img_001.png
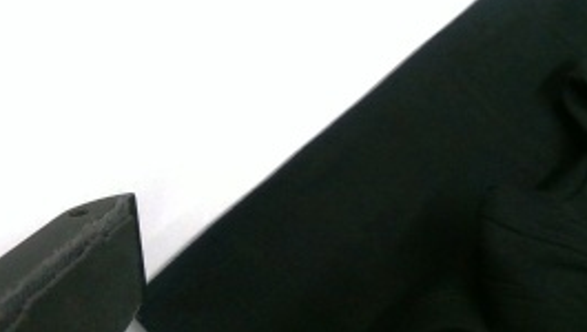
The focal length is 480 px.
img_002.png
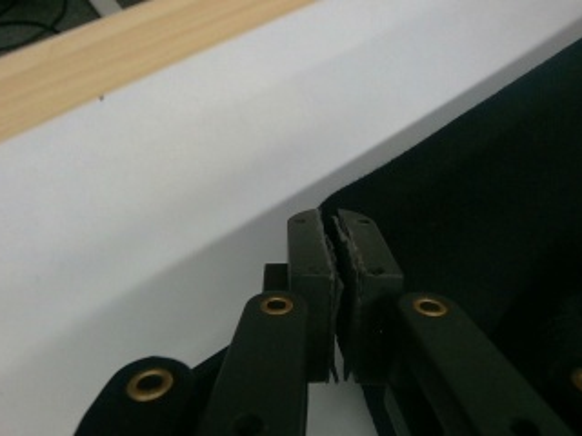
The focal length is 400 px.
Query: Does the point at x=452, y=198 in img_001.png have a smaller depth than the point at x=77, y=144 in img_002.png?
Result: Yes
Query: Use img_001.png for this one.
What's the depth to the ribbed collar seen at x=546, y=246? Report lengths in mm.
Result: 152mm
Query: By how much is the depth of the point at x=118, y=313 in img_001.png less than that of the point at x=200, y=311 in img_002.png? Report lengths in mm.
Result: 112mm
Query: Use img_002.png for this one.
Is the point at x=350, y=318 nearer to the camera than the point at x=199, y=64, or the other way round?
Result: The point at x=350, y=318
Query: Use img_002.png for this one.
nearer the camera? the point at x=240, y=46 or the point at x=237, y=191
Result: The point at x=237, y=191
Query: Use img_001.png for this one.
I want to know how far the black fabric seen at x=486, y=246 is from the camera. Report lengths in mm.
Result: 150mm
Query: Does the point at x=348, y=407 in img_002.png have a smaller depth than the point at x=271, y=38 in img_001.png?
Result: Yes
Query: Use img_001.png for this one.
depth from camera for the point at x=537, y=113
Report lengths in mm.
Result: 237mm
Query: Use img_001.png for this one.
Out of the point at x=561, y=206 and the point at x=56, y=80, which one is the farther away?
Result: The point at x=56, y=80
